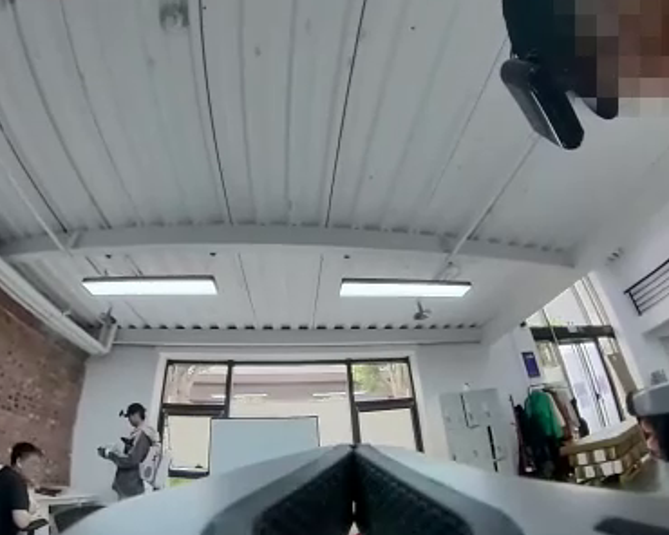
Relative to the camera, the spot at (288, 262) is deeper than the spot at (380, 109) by 1.0 m.
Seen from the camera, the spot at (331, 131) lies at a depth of 1.5 m.
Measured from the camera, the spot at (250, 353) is 3.4 m away.
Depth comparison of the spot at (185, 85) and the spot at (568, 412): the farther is the spot at (568, 412).
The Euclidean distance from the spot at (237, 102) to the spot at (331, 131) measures 0.5 m.
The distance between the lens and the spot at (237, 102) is 1.3 m.
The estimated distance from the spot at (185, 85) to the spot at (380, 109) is 1.0 m.
